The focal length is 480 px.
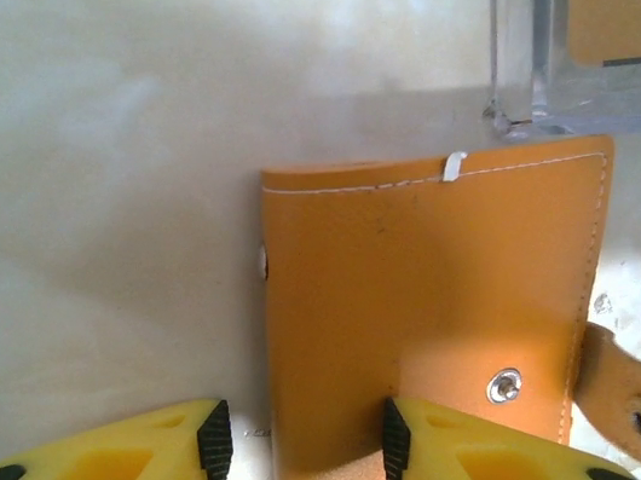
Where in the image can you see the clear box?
(514, 59)

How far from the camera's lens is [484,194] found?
0.09 meters

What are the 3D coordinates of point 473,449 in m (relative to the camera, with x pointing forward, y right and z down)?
(0.071, 0.023, 0.031)

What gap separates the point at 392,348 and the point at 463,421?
1.9 cm

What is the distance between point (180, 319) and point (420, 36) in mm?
69

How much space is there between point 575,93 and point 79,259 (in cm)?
10.7

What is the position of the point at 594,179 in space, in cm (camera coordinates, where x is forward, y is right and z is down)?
(10.4, 5.9, -1.3)

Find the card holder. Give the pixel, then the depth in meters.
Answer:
(429,314), 0.093 meters

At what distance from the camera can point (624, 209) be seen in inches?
5.64

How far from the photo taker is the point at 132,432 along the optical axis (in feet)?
0.24

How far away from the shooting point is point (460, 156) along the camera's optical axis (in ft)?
0.28

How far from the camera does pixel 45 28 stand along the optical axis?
6.1 centimetres

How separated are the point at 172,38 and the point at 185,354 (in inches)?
2.07

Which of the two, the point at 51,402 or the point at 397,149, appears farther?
the point at 397,149

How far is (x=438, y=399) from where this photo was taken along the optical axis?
10.1 cm

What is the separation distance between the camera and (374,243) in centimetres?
8.3

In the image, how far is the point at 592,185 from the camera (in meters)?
0.10

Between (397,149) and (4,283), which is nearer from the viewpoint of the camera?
(4,283)
